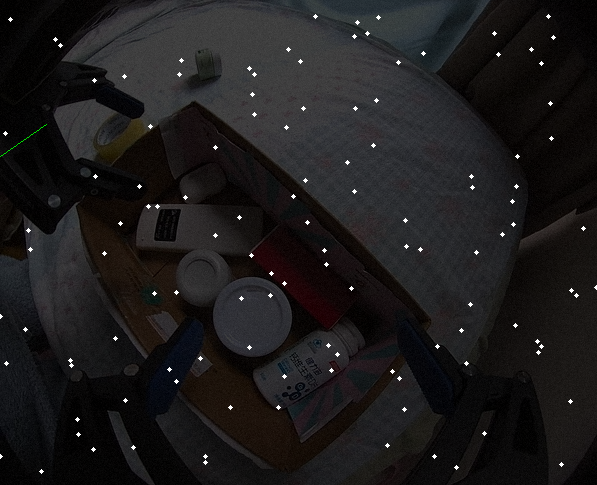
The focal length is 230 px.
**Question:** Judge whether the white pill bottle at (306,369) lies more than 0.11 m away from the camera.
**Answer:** yes

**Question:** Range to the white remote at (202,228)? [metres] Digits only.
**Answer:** 0.235

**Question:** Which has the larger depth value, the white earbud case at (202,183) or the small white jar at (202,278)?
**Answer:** white earbud case

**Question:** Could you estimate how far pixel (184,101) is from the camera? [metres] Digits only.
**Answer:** 0.300

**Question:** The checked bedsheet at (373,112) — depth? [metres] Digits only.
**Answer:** 0.316

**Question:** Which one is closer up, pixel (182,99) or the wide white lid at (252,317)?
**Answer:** wide white lid at (252,317)

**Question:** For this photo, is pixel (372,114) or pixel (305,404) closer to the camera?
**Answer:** pixel (305,404)

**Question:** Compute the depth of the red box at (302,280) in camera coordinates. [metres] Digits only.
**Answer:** 0.207

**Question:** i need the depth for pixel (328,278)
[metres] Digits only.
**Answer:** 0.208

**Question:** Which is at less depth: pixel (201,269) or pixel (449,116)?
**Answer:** pixel (201,269)

